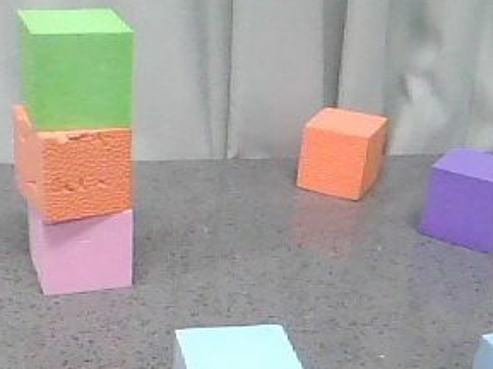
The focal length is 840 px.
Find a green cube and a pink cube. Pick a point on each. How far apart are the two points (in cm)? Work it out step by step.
Green cube: pixel (76, 50), depth ≈ 49.8 cm
Pink cube: pixel (81, 255), depth ≈ 57.0 cm
Gap across the image ≈ 11.8 cm
Depth gap = 57.0 − 49.8 = 7.2 cm
Distance = √(gap across the image² + depth gap²) = √(11.8² + 7.2²) = 13.8 cm
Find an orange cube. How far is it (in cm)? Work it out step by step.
Position in the image: (343, 140)
Edges: (334, 196), (348, 112)
Size in the image = √((348 − 334)² + (196 − 112)²) = 85 px
Real size ≈ 7.6 cm
Distance = focal length × real size ÷ size in the image = 840 × 7.6 ÷ 85 = 75.1 cm
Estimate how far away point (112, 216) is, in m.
0.561
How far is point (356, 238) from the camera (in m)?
0.684
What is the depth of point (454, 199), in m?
0.671
